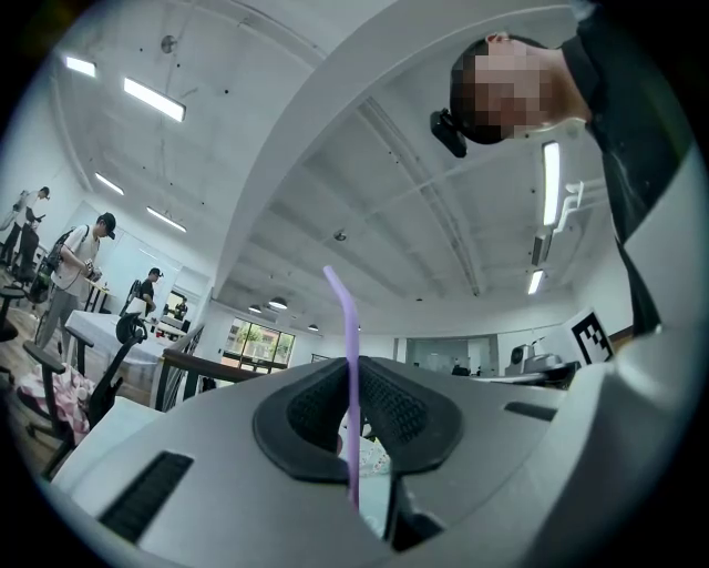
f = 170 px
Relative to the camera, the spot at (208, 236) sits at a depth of 4.06 m.
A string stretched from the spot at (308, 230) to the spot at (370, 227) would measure 1.43 m.
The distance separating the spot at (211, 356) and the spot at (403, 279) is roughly 8.22 m.
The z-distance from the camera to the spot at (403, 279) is 4.96 m.
